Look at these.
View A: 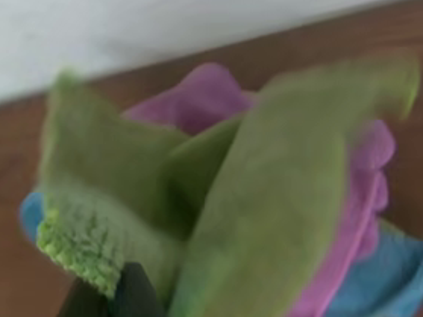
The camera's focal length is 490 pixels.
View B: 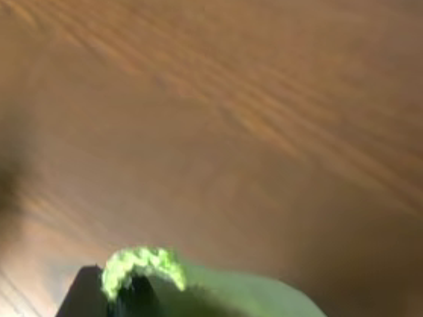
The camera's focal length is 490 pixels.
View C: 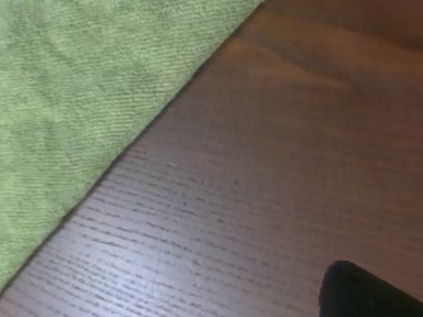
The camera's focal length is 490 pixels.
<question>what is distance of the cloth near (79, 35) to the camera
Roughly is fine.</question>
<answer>about 24cm</answer>
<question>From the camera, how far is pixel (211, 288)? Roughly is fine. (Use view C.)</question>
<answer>about 24cm</answer>
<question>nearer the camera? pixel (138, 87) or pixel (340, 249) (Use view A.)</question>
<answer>pixel (340, 249)</answer>
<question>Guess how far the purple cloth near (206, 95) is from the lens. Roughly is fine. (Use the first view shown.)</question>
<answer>about 40cm</answer>
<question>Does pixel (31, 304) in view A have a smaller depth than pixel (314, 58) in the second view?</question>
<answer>yes</answer>
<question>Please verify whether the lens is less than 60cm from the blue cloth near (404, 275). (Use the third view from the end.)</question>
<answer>yes</answer>
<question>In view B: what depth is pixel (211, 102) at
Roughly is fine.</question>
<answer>about 52cm</answer>
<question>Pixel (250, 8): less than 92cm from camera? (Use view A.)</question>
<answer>yes</answer>
